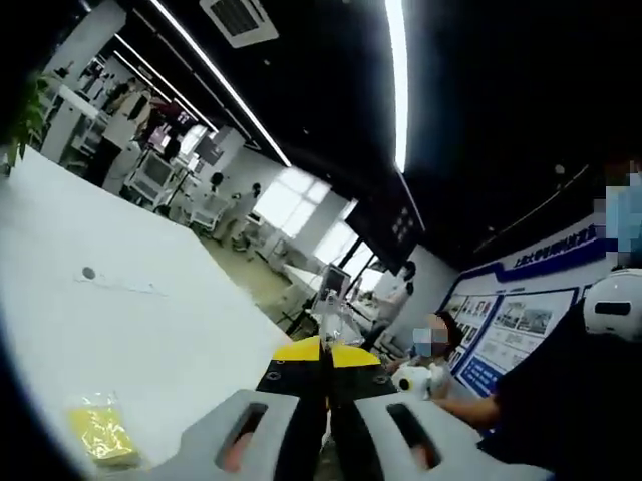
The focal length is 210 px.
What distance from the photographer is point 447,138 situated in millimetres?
1901

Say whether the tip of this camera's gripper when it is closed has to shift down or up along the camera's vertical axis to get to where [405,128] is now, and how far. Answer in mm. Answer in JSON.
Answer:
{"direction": "up", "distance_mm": 1149}

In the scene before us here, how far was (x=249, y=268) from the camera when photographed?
389.6 cm

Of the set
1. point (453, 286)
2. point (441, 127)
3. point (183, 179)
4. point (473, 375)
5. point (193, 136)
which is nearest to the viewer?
point (473, 375)

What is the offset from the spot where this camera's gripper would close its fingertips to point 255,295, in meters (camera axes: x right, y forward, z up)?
(-1.010, 2.793, -0.741)

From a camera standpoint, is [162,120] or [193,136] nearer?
[162,120]

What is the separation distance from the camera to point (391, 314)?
2256 millimetres

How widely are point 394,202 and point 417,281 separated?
3920 millimetres

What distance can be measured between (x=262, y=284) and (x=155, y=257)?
10.300ft

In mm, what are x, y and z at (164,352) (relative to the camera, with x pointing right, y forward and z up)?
(-327, 294, -227)

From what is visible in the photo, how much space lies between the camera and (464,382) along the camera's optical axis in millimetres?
1365

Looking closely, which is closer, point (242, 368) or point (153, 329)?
point (153, 329)

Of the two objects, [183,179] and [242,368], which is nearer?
[242,368]

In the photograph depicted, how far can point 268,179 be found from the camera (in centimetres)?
570.7

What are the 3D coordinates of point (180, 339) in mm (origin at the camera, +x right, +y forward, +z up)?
(-333, 367, -227)

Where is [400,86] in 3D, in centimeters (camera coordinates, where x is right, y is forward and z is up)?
(61.5, 130.6, 124.9)

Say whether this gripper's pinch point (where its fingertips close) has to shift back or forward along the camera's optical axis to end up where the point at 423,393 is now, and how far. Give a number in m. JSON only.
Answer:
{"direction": "forward", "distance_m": 0.117}

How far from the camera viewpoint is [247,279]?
329.2 centimetres

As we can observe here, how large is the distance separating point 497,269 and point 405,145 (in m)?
2.192

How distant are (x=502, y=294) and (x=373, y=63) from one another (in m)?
2.976

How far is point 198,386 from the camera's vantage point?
287 millimetres

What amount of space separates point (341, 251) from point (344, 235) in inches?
14.96

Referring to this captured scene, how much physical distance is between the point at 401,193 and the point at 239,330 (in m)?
0.870

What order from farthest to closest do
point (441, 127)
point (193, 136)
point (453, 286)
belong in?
1. point (193, 136)
2. point (453, 286)
3. point (441, 127)

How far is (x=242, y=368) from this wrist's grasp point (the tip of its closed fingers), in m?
0.465

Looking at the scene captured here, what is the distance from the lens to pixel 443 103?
1.530 metres

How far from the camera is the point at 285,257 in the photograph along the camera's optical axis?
16.476 ft
